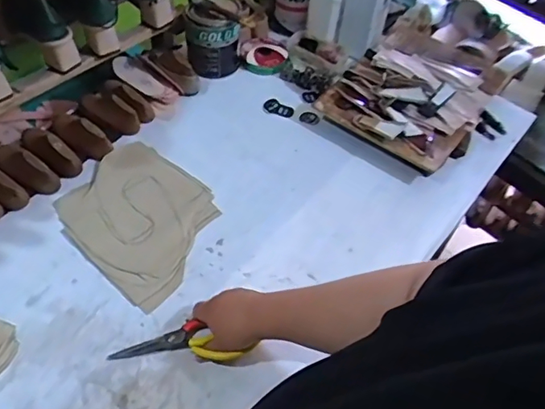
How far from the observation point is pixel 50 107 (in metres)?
1.205

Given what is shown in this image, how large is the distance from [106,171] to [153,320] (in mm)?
296

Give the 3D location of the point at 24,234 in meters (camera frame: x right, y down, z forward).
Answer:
(-0.394, 0.048, 0.841)

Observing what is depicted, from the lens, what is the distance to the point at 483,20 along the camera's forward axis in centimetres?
156.8

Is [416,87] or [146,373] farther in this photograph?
[416,87]

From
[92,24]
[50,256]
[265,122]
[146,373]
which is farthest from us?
[265,122]

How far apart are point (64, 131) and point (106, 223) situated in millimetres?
205

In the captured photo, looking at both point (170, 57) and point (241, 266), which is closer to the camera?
point (241, 266)

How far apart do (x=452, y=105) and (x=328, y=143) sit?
247mm

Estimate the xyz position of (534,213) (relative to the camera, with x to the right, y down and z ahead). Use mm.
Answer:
(705, 25, 1428)

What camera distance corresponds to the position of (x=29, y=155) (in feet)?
2.888

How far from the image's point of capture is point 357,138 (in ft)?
3.286

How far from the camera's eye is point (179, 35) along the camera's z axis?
3.791 feet

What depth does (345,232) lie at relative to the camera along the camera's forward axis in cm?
90.6

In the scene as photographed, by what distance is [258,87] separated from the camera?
42.92 inches

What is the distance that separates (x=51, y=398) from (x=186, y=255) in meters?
0.269

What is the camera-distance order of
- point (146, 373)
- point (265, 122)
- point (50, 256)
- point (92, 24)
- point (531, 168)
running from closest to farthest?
1. point (146, 373)
2. point (50, 256)
3. point (92, 24)
4. point (265, 122)
5. point (531, 168)

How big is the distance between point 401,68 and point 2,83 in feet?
2.332

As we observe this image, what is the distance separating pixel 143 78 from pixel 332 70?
0.388 metres

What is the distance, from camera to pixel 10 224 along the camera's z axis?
2.810 ft

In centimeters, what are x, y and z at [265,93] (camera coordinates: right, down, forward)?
(-1.5, -22.5, 107.8)

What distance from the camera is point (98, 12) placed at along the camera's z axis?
90.4 cm

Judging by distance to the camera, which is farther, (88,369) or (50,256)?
(50,256)
